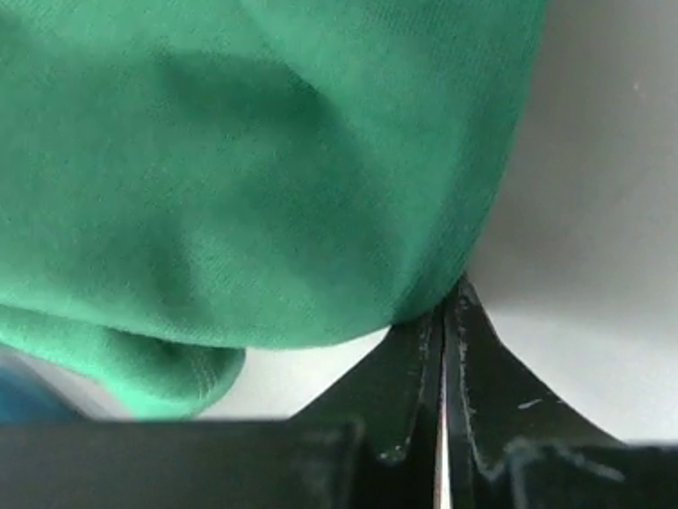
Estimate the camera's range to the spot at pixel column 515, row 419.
7.8 centimetres.
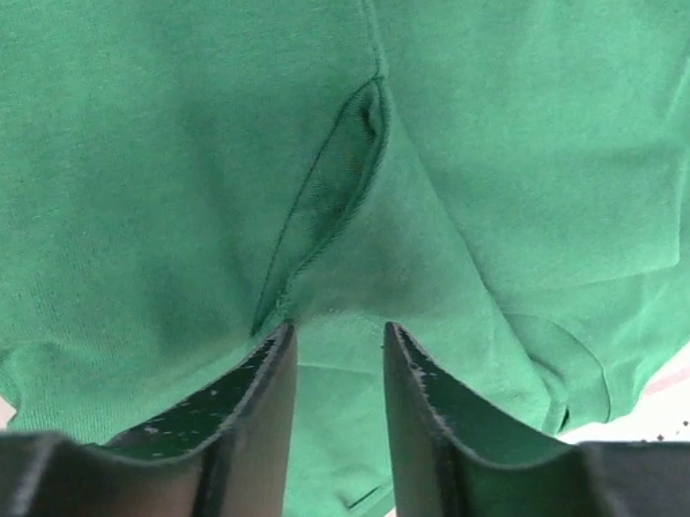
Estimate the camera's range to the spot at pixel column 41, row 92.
10.5 centimetres.
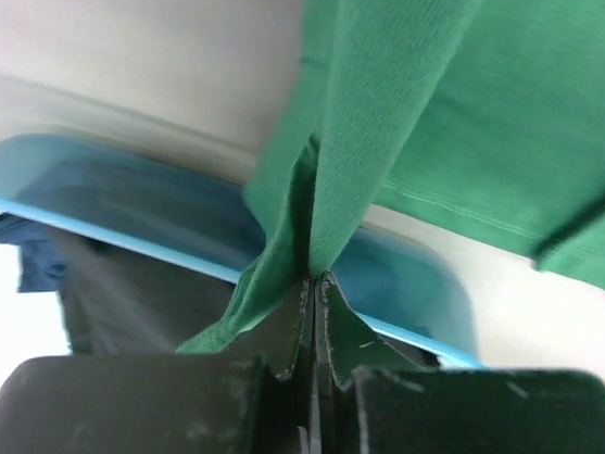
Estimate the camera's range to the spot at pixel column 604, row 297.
23.5 centimetres.
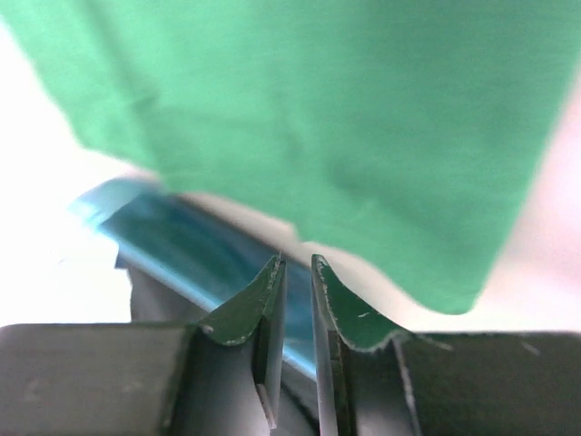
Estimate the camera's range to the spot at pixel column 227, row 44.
16.8 centimetres.
